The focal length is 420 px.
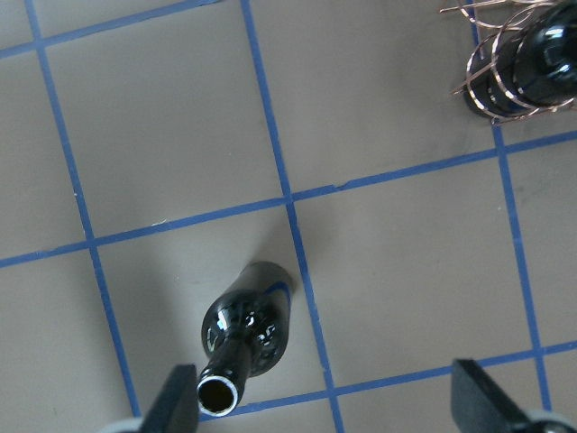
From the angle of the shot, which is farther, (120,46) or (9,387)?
(9,387)

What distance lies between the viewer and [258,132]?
47.7 centimetres

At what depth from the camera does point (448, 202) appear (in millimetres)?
474

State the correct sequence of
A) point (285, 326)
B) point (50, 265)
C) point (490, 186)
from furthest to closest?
1. point (50, 265)
2. point (490, 186)
3. point (285, 326)

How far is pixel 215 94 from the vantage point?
0.475 metres

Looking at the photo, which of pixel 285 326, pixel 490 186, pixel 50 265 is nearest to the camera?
pixel 285 326

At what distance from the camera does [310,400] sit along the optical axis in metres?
0.501

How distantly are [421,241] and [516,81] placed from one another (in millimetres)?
201

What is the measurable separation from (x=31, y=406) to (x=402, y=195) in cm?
52.6

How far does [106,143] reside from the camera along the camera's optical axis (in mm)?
486

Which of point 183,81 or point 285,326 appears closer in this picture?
point 285,326

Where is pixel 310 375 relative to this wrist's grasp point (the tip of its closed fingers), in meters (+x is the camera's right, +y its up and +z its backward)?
(0.009, -0.134, -0.339)

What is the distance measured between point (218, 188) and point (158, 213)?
78 mm

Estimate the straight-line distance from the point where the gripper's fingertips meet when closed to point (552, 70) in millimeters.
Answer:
280

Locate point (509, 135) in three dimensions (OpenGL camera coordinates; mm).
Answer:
(241, 87, -465)

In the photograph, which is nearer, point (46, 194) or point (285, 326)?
point (285, 326)

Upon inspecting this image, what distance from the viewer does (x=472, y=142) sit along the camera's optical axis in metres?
0.467

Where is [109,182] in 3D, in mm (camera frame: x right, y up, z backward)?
(-217, 36, -490)

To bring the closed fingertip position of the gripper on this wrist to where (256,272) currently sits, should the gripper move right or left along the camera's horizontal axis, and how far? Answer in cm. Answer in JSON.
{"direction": "left", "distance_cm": 4.9}

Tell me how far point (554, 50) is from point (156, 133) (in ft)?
1.289

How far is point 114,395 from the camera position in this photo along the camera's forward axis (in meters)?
0.512

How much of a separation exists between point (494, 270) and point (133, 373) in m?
0.447

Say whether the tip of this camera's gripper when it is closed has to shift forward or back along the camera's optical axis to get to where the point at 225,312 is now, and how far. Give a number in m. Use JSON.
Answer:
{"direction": "forward", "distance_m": 0.174}

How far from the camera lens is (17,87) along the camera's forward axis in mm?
485

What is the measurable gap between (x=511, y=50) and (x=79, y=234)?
0.487 metres

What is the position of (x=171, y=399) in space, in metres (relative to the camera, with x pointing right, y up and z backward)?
(-0.035, -0.053, -0.119)

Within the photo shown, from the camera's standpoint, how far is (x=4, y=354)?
1.688ft
